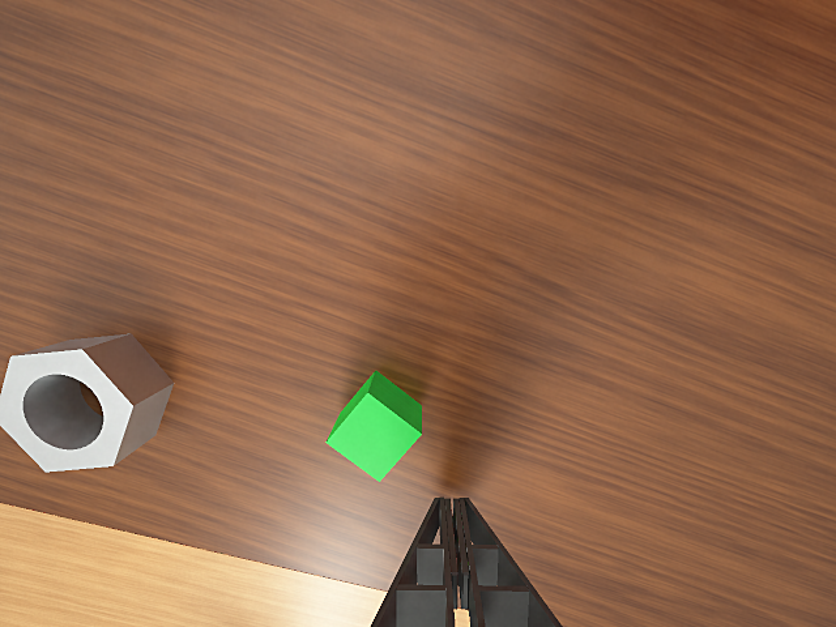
**what's the side-to-side gap from the fingers to the nut at pixel (64, 412)
A) 0.13 meters left
B) 0.13 meters right**
A) 0.13 meters left

**what's the side-to-side gap from the fingers to the surface at (282, 404)
A) 0.06 meters left
B) 0.06 meters right**
A) 0.06 meters left

**what's the side-to-side gap from the fingers to the surface at (248, 209)
A) 0.07 meters right
B) 0.07 meters left**
B) 0.07 meters left

**what's the side-to-side gap from the fingers to the surface at (554, 555)
A) 0.04 meters right
B) 0.04 meters left**
A) 0.04 meters right

**my fingertips and the cube at pixel (376, 426): how far apart?
A) 0.05 meters
B) 0.08 meters**
A) 0.05 meters

